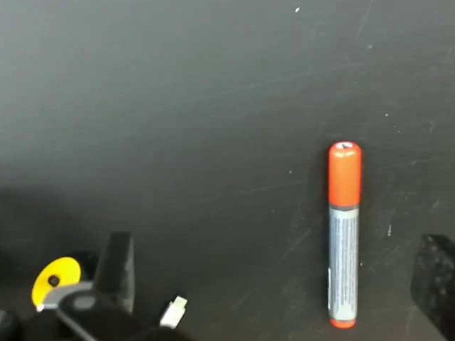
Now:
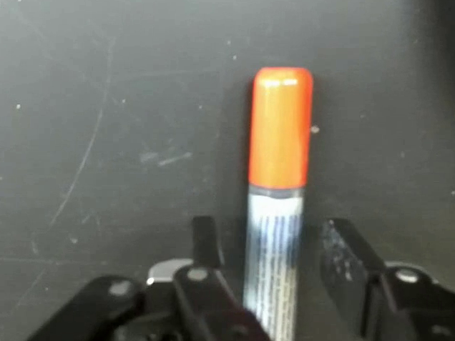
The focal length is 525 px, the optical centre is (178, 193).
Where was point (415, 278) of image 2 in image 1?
on the gripper
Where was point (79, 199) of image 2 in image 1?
[372, 18]
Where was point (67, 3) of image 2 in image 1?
out of view
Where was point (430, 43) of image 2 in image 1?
out of view
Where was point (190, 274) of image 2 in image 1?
on the gripper
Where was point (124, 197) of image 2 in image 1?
[400, 10]
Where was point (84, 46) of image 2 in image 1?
out of view
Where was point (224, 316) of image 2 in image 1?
on the gripper
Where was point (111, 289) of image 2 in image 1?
on the gripper
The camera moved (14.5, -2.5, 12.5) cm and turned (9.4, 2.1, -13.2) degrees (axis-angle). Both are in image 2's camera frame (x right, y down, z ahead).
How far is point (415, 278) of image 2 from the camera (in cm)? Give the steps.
Same point in image 1: it moves with the camera, so can't triangulate
Depth by eye ≈ 12.6 cm
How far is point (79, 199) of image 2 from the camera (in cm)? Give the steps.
Same point in image 1: (372, 18)
Lens distortion: small
Corrected for the turn = (372, 18) rotated by (-9.4, -2.1, 13.2) degrees = (368, 154)
Shift in x = 368 - 79 = 289 px
Pixels from centre = 368 - 178 = 190 px
Depth = (focal length * move right - pixels from centre * move ahead) / shift = (525 * 14.5 - 190 * 12.5) / 289 = (7612.5 - 2375) / 289 = 5237.5 / 289 = 18.1 cm
